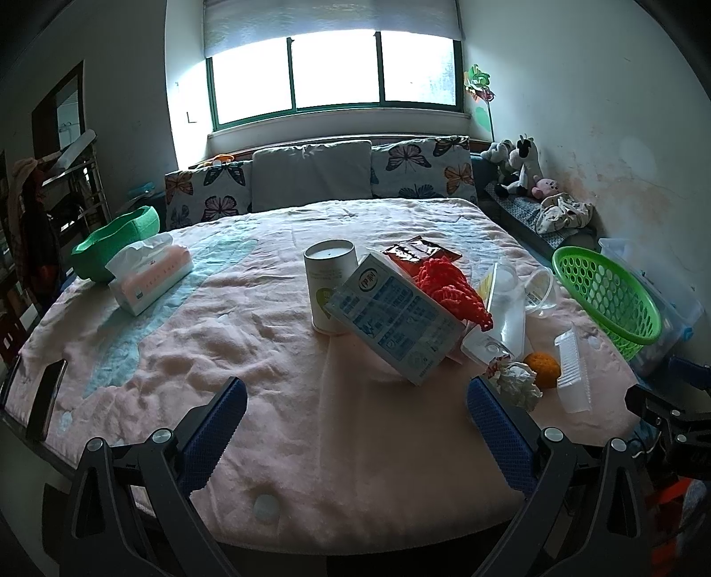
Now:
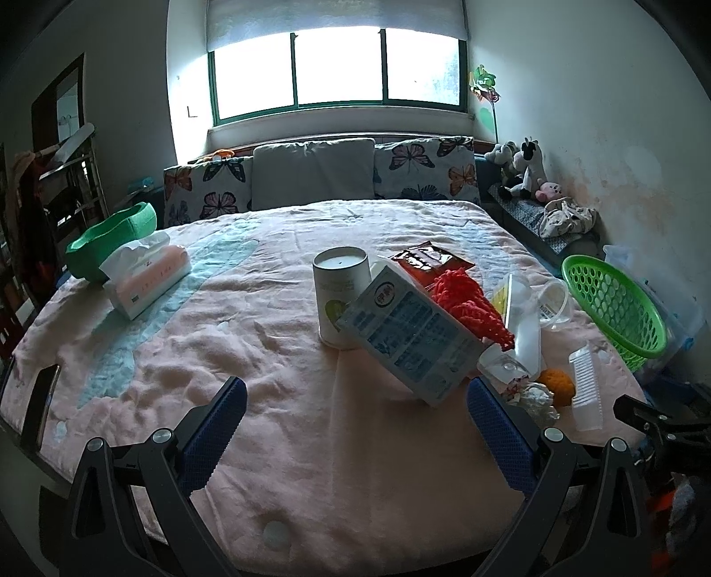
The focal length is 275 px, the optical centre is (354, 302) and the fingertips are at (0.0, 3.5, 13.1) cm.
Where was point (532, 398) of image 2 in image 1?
[512, 376]
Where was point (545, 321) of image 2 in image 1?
[531, 307]
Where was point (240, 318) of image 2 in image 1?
[239, 311]
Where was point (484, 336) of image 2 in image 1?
[465, 318]
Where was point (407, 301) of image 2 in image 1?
[389, 285]
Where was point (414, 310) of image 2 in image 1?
[396, 293]
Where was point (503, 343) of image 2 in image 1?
[483, 324]
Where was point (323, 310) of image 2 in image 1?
[314, 298]
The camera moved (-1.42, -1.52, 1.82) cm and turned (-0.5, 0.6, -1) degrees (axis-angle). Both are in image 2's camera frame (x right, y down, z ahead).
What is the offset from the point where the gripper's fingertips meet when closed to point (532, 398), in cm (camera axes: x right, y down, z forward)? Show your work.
Same point in image 1: (512, 376)
Lens distortion: too large to triangulate
Depth ≈ 16.6 cm
Right of the camera ≈ 13.4 cm
Down from the camera ≈ 7.3 cm
Offset = (right, down, depth) - fingertips = (13.4, 7.3, 16.6) - (0.0, 3.5, 13.1) = (13.4, 3.8, 3.5) cm
Between the fingers? no
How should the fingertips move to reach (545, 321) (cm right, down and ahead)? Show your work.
Same point in image 1: (531, 307)
Lens distortion: too large to triangulate
Depth ≈ 27.1 cm
Right of the camera ≈ 22.9 cm
Down from the camera ≈ 2.3 cm
Offset = (right, down, depth) - fingertips = (22.9, 2.3, 27.1) - (0.0, 3.5, 13.1) = (22.9, -1.2, 14.0) cm
Between the fingers? no
